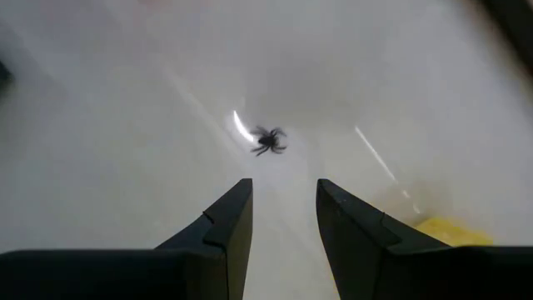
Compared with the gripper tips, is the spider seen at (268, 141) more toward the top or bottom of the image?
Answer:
top
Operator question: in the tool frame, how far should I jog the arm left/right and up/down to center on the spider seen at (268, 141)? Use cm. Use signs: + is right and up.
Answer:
(-0.7, -2.5)
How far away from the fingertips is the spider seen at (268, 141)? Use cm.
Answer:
14.5
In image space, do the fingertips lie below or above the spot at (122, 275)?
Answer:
above
